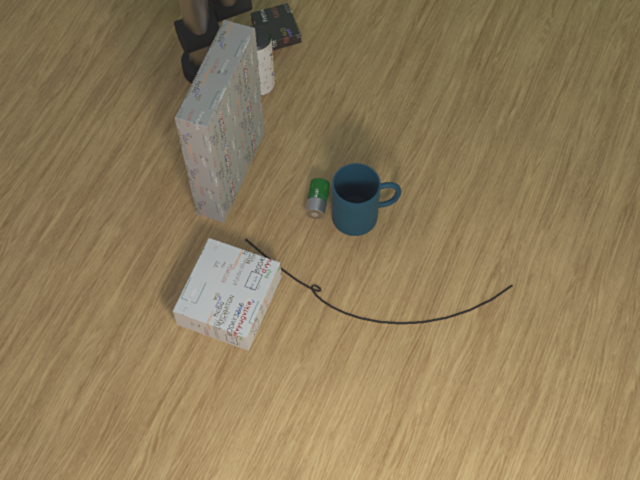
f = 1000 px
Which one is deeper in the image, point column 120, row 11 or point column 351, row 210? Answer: point column 120, row 11
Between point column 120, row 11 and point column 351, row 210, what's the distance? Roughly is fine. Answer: around 0.6 meters
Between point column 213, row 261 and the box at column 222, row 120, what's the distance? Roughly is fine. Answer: around 0.2 meters
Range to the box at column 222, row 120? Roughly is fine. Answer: around 1.5 meters
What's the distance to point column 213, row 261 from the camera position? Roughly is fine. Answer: around 1.6 meters
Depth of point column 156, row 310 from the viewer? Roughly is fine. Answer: around 1.6 meters
